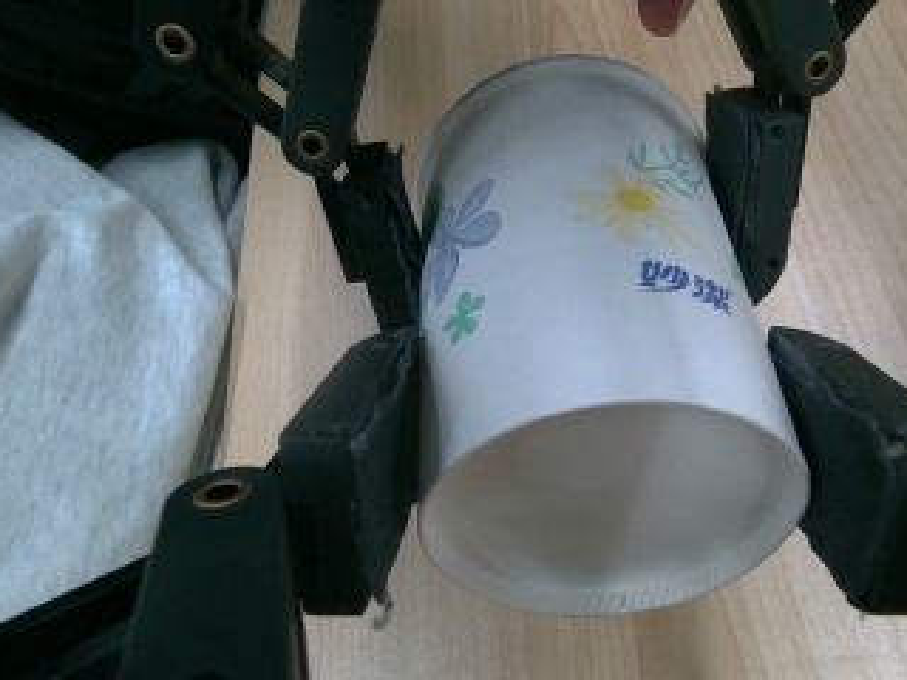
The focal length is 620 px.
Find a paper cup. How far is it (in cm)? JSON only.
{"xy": [616, 471], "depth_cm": 7.2}
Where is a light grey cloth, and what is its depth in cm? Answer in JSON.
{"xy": [92, 273], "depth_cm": 18.1}
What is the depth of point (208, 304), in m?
0.197
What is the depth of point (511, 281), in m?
0.078
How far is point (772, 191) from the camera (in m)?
0.113
